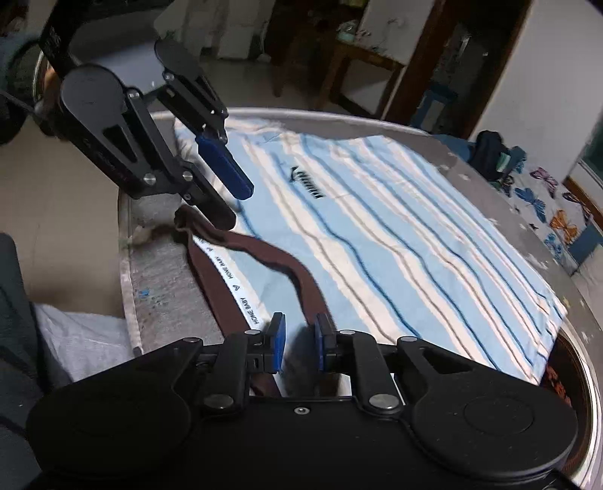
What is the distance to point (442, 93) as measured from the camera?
2.641 metres

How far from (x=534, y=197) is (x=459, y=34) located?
9.616ft

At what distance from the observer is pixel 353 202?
0.283 m

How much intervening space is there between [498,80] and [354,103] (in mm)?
1561

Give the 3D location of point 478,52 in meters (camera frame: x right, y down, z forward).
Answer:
(2.392, -2.712, 2.555)

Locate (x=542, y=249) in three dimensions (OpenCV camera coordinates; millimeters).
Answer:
(476, -4, 410)

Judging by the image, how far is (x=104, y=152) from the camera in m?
0.105

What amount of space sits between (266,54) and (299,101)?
200.6 cm

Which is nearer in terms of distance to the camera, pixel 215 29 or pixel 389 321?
pixel 389 321

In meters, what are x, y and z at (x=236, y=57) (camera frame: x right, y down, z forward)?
(-1.007, -2.924, 3.419)

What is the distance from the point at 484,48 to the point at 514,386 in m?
4.386

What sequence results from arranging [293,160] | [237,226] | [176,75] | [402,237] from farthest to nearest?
[293,160]
[402,237]
[237,226]
[176,75]

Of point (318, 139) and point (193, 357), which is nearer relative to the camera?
point (193, 357)

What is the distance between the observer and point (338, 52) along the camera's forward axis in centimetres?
170.5

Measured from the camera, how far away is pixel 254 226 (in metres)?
0.219

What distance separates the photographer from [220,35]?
3067 mm

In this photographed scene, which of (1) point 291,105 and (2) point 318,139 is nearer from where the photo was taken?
(2) point 318,139

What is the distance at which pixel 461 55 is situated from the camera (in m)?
2.743

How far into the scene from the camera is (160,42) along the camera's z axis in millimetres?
134

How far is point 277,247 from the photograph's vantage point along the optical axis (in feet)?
0.687

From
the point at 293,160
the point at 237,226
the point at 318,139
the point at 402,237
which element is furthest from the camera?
the point at 318,139

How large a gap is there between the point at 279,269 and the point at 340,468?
168 mm

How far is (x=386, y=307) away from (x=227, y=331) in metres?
0.115
